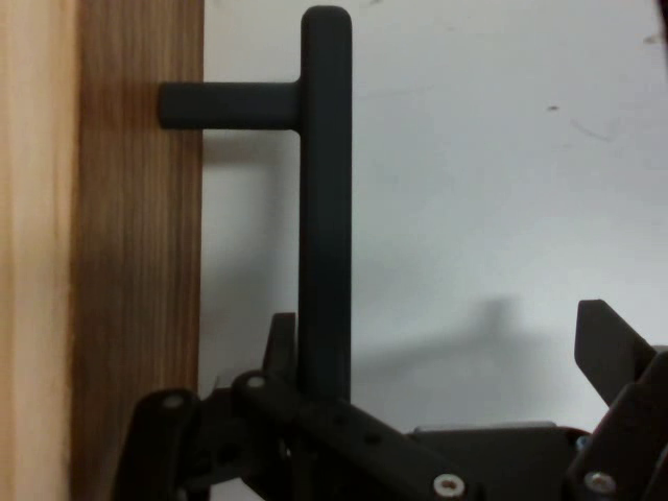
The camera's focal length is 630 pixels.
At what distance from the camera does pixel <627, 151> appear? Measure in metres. 0.241 metres
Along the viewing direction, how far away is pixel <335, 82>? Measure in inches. 6.5 inches
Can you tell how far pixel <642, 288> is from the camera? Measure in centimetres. 23.6 centimetres
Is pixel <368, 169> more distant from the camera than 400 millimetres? No
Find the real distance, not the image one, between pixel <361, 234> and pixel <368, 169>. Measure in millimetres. 25 millimetres
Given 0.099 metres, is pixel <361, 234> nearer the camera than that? No
